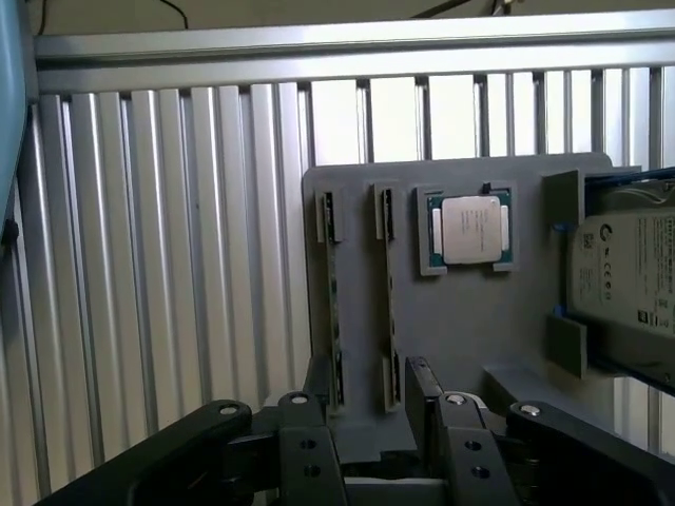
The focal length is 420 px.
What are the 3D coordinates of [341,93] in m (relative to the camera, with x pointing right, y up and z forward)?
(0.003, 0.111, 0.279)

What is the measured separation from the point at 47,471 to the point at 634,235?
0.404 meters

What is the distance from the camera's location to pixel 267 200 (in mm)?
284

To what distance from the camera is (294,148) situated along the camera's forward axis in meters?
0.282

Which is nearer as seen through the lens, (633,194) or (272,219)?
(633,194)

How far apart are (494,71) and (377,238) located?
0.473ft

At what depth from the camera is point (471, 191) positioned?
0.911ft

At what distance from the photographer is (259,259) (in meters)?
0.286

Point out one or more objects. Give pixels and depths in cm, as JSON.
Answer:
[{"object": "silver hard drive", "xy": [627, 274], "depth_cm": 21.8}, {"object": "processor chip", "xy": [469, 228], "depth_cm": 26.4}, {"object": "grey holder plate", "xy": [463, 328], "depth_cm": 28.3}, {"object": "ribbed aluminium table", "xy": [158, 264], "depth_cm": 28.5}]

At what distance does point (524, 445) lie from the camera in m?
0.095

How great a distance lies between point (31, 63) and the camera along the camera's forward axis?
0.248 meters

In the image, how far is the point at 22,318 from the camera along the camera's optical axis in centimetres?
28.6

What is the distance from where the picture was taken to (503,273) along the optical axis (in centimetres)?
28.1

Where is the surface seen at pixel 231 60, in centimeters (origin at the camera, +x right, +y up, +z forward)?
(-7.1, 13.3, 27.8)

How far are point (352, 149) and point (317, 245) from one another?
6.9cm

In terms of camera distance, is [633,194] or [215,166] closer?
[633,194]

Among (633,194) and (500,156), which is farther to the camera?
(500,156)

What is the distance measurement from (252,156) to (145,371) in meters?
0.168
